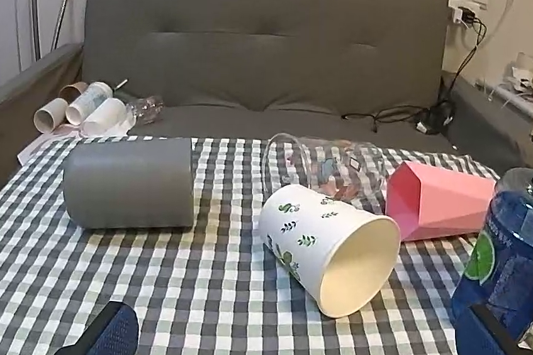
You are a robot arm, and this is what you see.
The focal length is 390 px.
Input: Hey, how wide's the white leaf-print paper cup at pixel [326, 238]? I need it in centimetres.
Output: Looks like 6.0 centimetres.
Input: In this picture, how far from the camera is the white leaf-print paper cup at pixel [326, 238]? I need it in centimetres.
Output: Around 22.3 centimetres.
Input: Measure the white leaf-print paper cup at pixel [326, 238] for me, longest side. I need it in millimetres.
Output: I make the white leaf-print paper cup at pixel [326, 238] about 97 millimetres.
